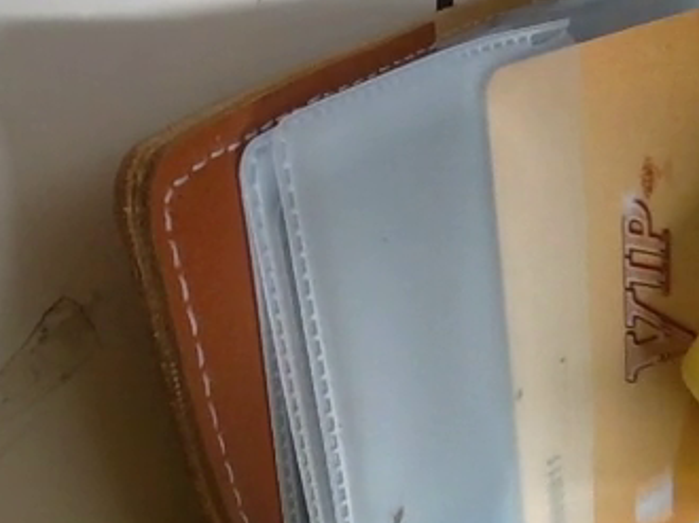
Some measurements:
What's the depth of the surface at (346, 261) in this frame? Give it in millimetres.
Around 85 mm.
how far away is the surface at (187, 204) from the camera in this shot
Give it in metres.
Around 0.07 m.
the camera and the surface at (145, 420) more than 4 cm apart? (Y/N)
Y.
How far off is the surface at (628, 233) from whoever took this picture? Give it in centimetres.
Around 12 cm.
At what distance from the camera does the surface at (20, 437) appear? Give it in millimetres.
Around 73 mm.
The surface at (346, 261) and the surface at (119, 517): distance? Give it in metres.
Around 0.04 m.
